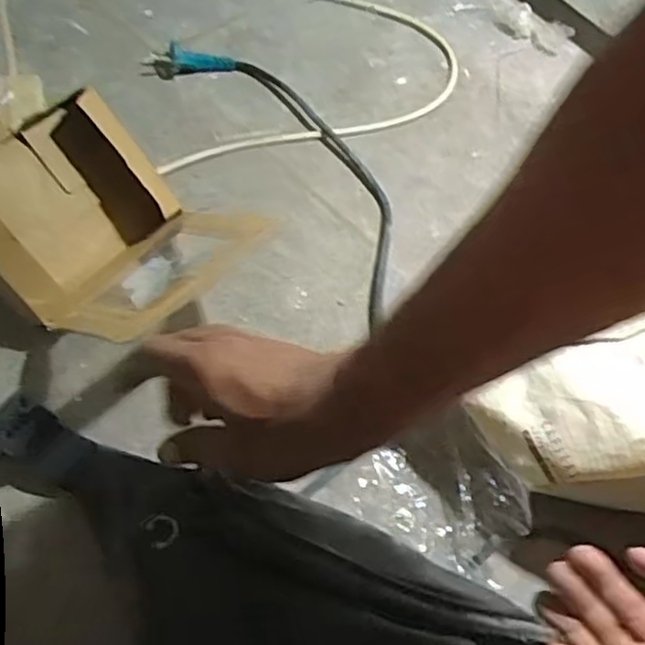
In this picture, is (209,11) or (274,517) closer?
(274,517)

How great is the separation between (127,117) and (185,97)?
0.07m

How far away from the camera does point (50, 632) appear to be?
0.48 meters

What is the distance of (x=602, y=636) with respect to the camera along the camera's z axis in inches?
16.86

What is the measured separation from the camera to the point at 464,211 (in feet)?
2.32

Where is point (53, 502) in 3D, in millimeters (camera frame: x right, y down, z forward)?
(-194, 130, 527)

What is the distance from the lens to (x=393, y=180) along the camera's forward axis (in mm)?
728

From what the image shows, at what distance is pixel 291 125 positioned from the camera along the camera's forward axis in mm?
748

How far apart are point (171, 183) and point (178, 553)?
39.0 centimetres

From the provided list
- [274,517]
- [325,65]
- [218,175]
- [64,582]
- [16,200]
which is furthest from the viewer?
[325,65]

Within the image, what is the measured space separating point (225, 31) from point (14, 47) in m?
0.23

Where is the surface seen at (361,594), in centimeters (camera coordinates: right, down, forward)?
(2.1, 14.8, 39.9)

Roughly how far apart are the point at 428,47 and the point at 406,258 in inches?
12.33

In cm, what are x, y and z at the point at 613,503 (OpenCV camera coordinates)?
(21.1, 13.1, 53.6)

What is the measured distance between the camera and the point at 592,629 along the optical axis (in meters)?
0.43

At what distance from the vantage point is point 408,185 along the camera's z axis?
0.73 meters

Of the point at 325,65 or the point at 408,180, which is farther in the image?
the point at 325,65

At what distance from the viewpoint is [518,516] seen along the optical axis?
50.5cm

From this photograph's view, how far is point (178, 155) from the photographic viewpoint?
2.349 ft

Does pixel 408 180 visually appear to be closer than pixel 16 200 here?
No

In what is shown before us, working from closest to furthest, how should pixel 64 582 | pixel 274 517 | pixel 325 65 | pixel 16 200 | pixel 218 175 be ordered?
pixel 274 517
pixel 64 582
pixel 16 200
pixel 218 175
pixel 325 65

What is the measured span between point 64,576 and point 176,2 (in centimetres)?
64.8

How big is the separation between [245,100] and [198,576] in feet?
1.75
